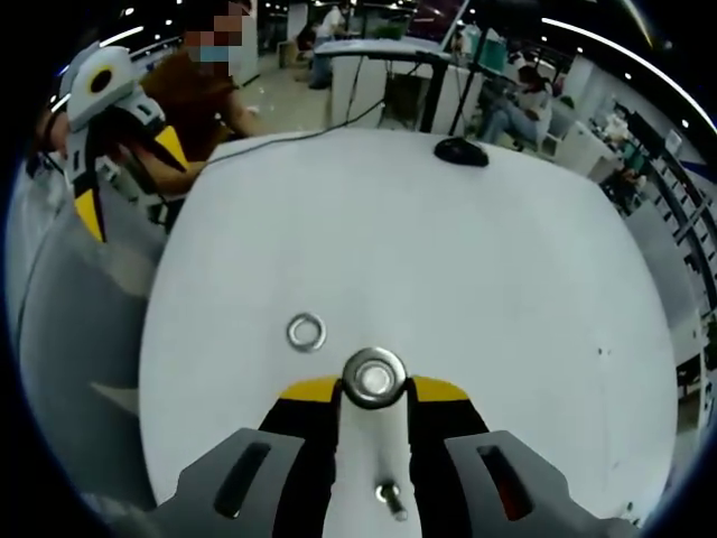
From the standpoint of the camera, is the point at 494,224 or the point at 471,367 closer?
the point at 471,367

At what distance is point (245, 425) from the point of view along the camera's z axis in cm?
15.5

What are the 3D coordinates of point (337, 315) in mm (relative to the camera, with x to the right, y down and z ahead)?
(-26, 38, 216)

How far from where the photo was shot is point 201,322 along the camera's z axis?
0.645 ft

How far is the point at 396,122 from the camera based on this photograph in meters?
1.849

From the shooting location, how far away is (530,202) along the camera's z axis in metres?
0.347

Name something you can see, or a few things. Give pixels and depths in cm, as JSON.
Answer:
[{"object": "washer", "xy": [375, 378], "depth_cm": 12.7}]

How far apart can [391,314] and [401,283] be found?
1.42 inches

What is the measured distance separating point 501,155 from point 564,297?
0.354 m

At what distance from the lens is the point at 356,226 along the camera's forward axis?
0.892ft

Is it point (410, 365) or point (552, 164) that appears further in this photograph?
point (552, 164)

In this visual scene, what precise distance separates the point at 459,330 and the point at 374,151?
308 millimetres

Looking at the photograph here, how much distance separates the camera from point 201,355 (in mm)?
180

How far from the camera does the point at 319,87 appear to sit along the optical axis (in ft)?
8.457

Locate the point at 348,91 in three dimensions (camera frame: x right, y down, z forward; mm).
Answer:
(-141, -1494, 1521)

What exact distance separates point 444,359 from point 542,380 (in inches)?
5.11

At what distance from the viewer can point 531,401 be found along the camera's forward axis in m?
0.179
